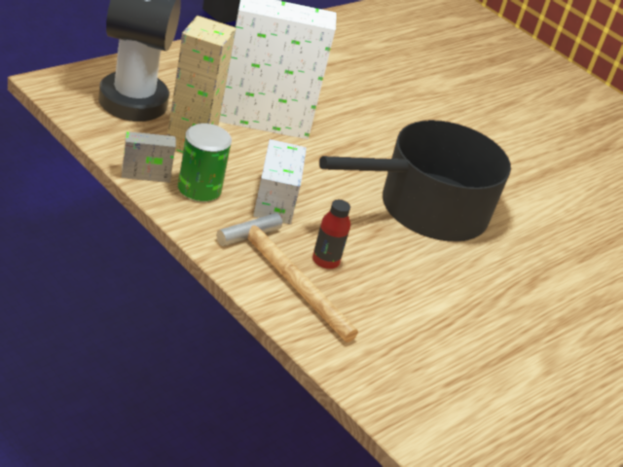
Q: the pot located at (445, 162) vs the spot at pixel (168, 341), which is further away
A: The spot at pixel (168, 341)
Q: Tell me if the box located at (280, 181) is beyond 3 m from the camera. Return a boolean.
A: False
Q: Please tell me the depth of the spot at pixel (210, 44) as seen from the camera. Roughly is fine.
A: 1.7 m
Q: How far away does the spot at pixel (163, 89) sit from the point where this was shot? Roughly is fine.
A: 1.9 m
